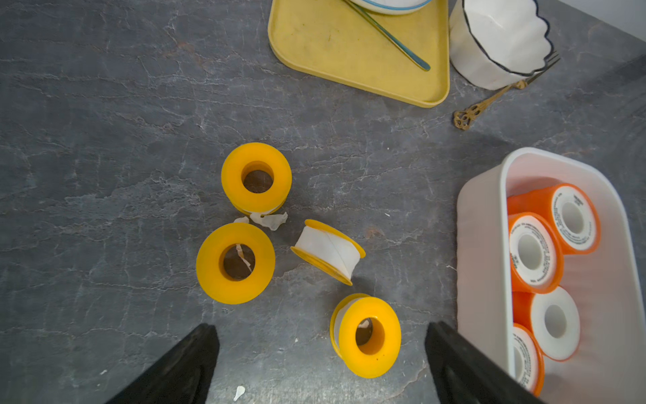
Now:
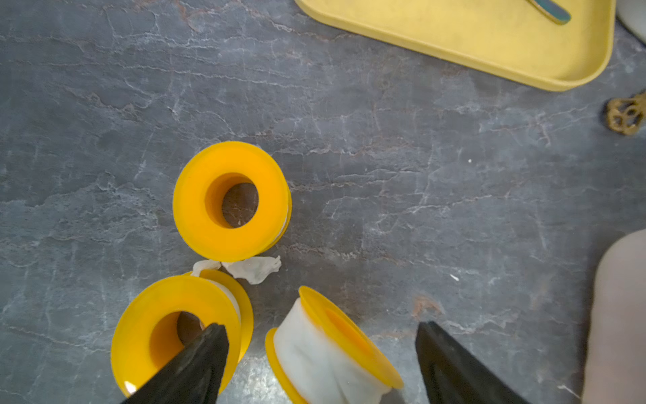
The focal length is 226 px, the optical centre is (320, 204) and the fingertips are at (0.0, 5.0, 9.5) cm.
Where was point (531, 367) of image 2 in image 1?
[432, 258]
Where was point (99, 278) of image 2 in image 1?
[162, 241]
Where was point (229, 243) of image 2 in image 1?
[260, 202]
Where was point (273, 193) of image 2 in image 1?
[282, 171]
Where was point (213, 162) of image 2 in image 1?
[244, 155]
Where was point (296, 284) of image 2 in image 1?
[298, 228]
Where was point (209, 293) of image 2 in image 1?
[252, 230]
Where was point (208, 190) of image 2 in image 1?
[242, 172]
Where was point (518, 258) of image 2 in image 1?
[419, 200]
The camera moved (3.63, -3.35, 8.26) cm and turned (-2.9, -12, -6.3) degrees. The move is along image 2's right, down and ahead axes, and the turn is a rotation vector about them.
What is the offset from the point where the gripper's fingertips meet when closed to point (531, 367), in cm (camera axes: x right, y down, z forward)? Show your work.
Match in image 1: (432, 258)
Lens distortion: small
With the camera's turn undone = (432, 258) rotated by (2.9, 12, 6.3) degrees = (489, 269)
Disparity in y = 269 - 367 = -98 px
Pixels from centre = 269 - 204 = 65 px
Depth = (focal length * move down - pixels from centre * move ahead) / disparity = (226 * (-3.35) - 65 * 8.26) / (-98) = (-757.1 - 536.9) / (-98) = -1294 / (-98) = 13.2 cm
Right of the camera ≈ 12.4 cm
Down from the camera ≈ 9.0 cm
From the fingertips = (right, down, depth) - fingertips = (12.4, 9.0, 13.2) - (0.0, 5.0, 9.5) = (12.4, 4.0, 3.7) cm
Between the fingers? no
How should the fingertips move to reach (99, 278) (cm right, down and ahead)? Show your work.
Match in image 1: (162, 241)
Lens distortion: small
With the camera's turn undone = (162, 241) rotated by (2.9, 12, 6.3) degrees = (223, 213)
Disparity in x = 223 - 99 = 124 px
Pixels from centre = 223 - 320 = -97 px
Depth = (focal length * move right - pixels from centre * move ahead) / disparity = (226 * 3.63 - (-97) * 8.26) / 124 = (820.38 - (-801.22)) / 124 = 1621.6 / 124 = 13.1 cm
Right of the camera ≈ -12.9 cm
Down from the camera ≈ 4.0 cm
From the fingertips = (right, down, depth) - fingertips = (-12.9, 4.0, 13.1) - (0.0, 5.0, 9.5) = (-12.9, -1.0, 3.6) cm
Between the fingers? no
